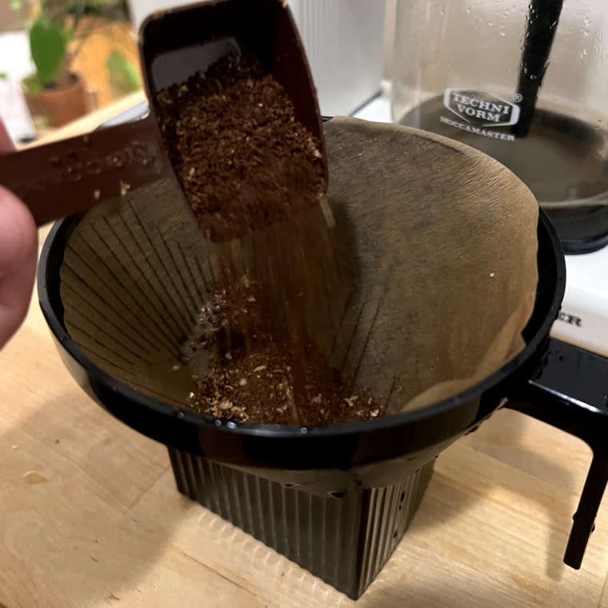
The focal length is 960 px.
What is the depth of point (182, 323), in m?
0.41
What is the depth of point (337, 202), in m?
0.40
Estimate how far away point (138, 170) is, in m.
0.34
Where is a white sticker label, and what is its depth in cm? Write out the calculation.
Position in the image: (481, 108)
Endpoints: (443, 98), (518, 118)
Apparent size = √((518 - 443)² + (118 - 98)²) = 78 px
Actual size ≈ 3.6 cm
Depth = focal length × actual size / apparent size = 960 × 3.6 / 78 = 44.3 cm
